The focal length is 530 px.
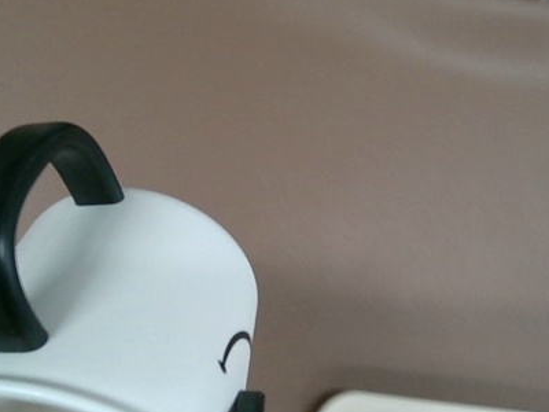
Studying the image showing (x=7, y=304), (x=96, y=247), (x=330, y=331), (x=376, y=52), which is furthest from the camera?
(x=376, y=52)

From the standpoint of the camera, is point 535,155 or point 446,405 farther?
point 535,155

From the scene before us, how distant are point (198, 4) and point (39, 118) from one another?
0.158 m

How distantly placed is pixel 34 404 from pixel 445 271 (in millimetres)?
369

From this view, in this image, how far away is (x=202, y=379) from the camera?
13.6 cm

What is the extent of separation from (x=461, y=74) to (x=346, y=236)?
0.600ft

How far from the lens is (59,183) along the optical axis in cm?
41.1

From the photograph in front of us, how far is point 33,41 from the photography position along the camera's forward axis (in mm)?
416

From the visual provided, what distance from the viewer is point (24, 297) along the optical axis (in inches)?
4.73

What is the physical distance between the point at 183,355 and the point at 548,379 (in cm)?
45.4

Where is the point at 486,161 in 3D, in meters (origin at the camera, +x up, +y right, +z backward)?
(0.040, 0.191, -0.487)

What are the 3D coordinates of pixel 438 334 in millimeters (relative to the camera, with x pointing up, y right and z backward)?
(-112, 143, -462)

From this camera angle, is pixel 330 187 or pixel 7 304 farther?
pixel 330 187

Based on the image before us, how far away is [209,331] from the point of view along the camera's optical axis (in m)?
0.148

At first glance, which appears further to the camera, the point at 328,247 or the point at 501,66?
the point at 501,66

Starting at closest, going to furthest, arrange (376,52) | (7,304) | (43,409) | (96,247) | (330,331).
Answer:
(7,304)
(96,247)
(43,409)
(330,331)
(376,52)

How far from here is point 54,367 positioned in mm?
123

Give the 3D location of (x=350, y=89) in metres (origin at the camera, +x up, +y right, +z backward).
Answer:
(0.099, 0.065, -0.466)

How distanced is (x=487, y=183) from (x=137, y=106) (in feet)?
1.025

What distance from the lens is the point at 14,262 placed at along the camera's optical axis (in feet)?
0.382

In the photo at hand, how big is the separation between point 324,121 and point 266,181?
73 millimetres

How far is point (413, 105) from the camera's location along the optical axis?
1.566ft

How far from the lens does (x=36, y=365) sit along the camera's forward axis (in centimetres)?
12.3
